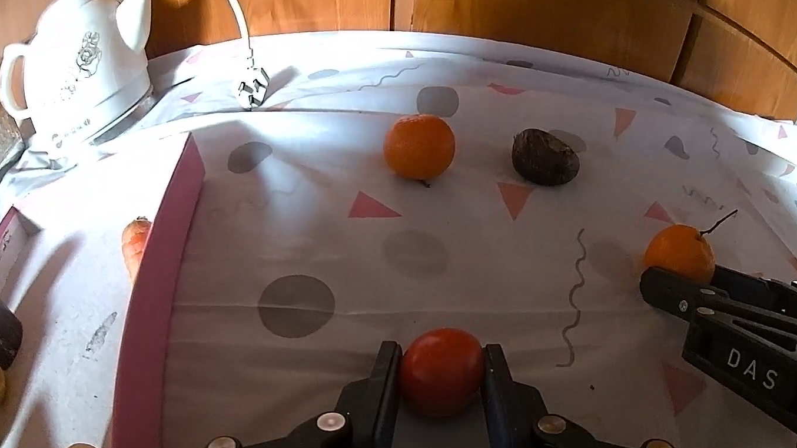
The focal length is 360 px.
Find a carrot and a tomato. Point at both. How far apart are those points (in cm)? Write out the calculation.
Carrot: at (135, 235), depth ≈ 12.0 cm
Tomato: at (442, 365), depth ≈ 10.2 cm
Gap in the image plane ≈ 14.3 cm
Depth gap = 12.0 − 10.2 = 1.8 cm
Straight-line distance = √(gap in the image plane² + depth gap²) = √(14.3² + 1.8²) = 14.4 cm
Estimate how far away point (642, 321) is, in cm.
14.8
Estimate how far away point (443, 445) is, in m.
0.103
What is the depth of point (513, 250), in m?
0.170
